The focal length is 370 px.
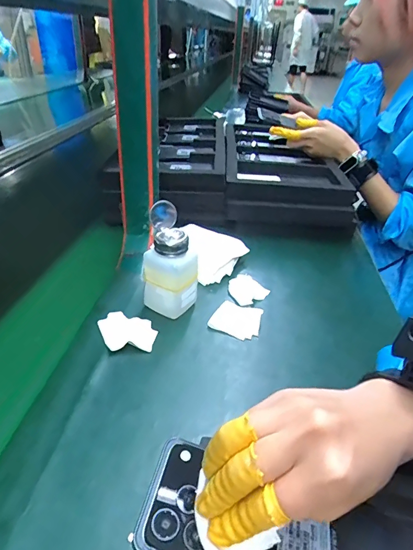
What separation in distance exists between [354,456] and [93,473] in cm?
20.7

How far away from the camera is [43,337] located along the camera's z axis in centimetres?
42.1

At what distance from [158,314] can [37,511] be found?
23.5cm

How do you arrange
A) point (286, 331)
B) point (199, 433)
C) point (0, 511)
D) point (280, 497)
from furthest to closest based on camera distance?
point (286, 331), point (199, 433), point (0, 511), point (280, 497)

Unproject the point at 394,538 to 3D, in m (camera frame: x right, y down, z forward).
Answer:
(0.132, 0.185, 0.262)

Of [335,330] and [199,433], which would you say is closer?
[199,433]

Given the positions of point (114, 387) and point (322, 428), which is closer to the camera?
point (322, 428)

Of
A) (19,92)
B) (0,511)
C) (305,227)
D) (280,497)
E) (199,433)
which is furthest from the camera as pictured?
(19,92)

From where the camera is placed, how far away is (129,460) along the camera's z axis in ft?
1.03

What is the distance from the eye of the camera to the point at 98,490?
29.0 cm

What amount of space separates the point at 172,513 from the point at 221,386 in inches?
6.15

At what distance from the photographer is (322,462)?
19.4 cm

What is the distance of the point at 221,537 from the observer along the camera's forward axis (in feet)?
0.71

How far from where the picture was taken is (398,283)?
823 millimetres

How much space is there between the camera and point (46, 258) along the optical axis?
748mm

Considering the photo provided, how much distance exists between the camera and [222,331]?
1.463 feet

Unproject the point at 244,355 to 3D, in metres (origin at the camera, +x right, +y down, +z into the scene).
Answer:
(0.042, 0.090, 0.420)

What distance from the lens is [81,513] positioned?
275 mm

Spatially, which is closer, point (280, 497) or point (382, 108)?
point (280, 497)

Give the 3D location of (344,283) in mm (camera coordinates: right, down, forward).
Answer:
(203, 13, 552)

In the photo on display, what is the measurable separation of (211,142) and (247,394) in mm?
563

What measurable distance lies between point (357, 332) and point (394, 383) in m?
0.20

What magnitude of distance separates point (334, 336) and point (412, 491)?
20.2 cm
